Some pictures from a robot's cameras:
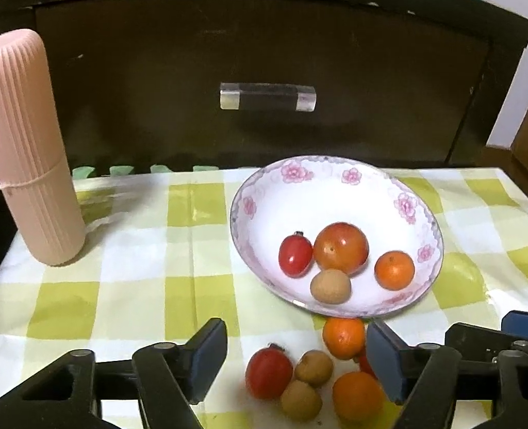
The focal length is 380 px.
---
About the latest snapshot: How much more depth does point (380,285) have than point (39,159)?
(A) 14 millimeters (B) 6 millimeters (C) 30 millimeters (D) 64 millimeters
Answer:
(D) 64 millimeters
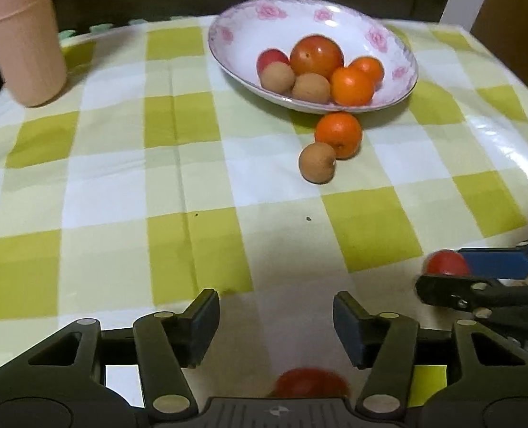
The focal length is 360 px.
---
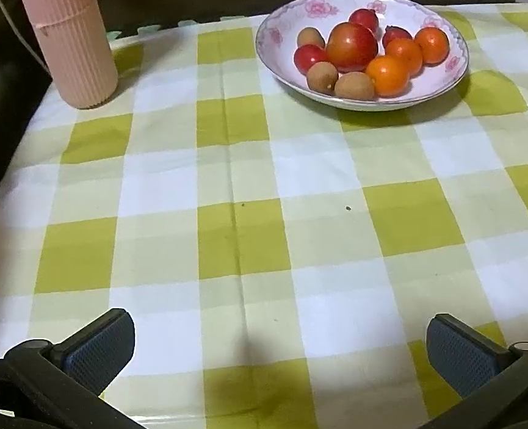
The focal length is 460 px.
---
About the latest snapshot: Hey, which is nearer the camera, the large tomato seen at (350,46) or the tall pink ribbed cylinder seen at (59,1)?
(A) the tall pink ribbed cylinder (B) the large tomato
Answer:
(A) the tall pink ribbed cylinder
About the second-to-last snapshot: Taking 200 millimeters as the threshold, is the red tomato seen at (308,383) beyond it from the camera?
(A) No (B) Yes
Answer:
(A) No
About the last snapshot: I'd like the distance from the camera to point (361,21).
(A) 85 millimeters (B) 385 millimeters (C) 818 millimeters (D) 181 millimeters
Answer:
(B) 385 millimeters
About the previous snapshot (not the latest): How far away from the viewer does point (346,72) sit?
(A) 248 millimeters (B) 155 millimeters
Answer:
(A) 248 millimeters
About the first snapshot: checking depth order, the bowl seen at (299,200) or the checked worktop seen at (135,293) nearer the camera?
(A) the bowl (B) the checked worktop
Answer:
(B) the checked worktop
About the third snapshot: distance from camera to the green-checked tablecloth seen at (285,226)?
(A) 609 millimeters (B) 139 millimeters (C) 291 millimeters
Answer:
(C) 291 millimeters
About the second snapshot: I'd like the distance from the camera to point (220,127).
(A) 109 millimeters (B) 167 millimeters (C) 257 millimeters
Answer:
(C) 257 millimeters
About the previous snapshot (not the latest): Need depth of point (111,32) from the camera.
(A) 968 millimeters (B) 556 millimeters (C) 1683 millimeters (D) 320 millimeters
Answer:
(D) 320 millimeters
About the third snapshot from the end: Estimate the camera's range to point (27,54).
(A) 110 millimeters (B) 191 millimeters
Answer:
(B) 191 millimeters
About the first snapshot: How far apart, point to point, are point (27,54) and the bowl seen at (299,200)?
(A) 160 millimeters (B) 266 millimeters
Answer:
(B) 266 millimeters
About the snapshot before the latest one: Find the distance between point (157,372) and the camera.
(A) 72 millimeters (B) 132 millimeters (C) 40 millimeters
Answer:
(A) 72 millimeters
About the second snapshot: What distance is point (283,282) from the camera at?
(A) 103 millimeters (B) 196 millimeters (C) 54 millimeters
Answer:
(B) 196 millimeters
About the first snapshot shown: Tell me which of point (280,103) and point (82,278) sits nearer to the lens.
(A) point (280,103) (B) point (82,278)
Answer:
(B) point (82,278)
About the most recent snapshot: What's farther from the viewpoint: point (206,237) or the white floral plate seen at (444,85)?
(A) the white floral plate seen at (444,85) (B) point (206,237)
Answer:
(A) the white floral plate seen at (444,85)
